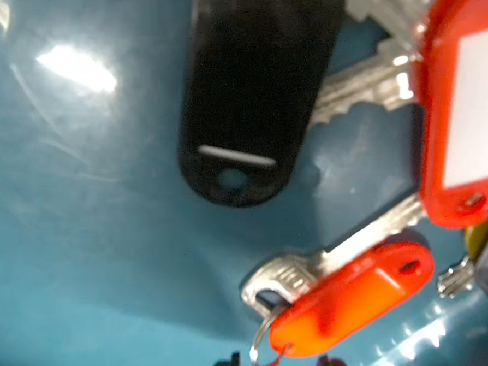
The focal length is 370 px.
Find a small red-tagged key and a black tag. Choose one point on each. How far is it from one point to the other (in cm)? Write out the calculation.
Small red-tagged key: at (355, 295), depth ~ 9.1 cm
Black tag: at (268, 6), depth ~ 5.4 cm
Gap across the image ~ 5.5 cm
Depth gap = 9.1 - 5.4 = 3.7 cm
Distance = sqrt(gap across the image**2 + depth gap**2) = sqrt(5.5**2 + 3.7**2) = 6.6 cm
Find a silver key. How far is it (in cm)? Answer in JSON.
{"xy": [289, 275], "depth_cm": 8.9}
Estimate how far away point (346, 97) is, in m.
0.07
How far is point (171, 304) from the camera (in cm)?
9.1
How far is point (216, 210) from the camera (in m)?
0.08
